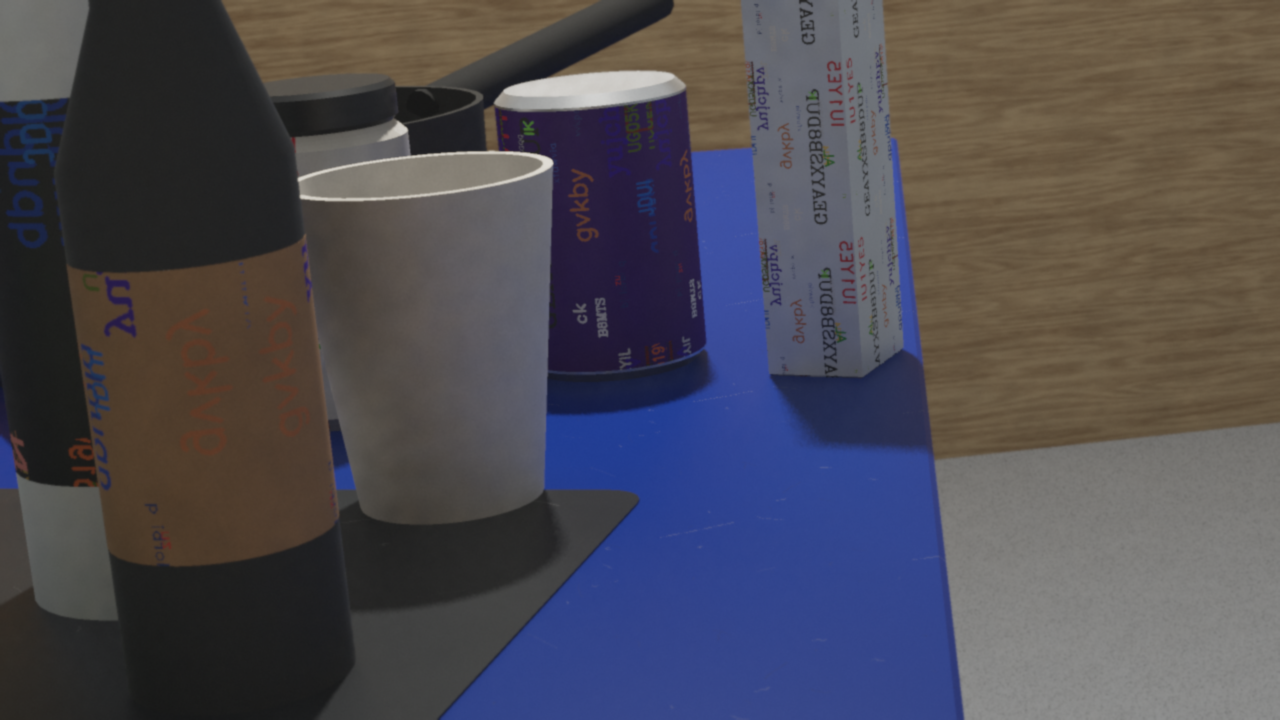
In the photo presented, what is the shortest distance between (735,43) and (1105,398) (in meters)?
0.77

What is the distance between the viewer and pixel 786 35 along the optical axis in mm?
864

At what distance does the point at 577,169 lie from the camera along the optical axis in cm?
89.2

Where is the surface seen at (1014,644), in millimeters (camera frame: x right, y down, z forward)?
(434, 329, 2773)

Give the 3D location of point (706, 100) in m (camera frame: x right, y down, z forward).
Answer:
(0.094, -0.366, 3.380)

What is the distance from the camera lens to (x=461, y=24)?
130.91 inches

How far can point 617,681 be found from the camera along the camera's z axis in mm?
607

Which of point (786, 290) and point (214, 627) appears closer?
point (214, 627)

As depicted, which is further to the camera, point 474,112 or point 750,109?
point 474,112

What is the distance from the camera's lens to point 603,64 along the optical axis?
11.008 ft

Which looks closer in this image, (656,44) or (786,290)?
(786,290)

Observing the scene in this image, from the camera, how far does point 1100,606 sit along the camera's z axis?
9.420 feet

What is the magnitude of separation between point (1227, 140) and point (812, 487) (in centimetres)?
284.1

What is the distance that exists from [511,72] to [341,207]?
40.8cm

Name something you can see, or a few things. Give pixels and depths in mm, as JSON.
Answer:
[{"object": "can", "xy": [614, 220], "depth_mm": 896}]

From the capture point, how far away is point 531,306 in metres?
0.74

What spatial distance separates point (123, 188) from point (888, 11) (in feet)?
9.43

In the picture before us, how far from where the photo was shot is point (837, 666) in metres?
0.60
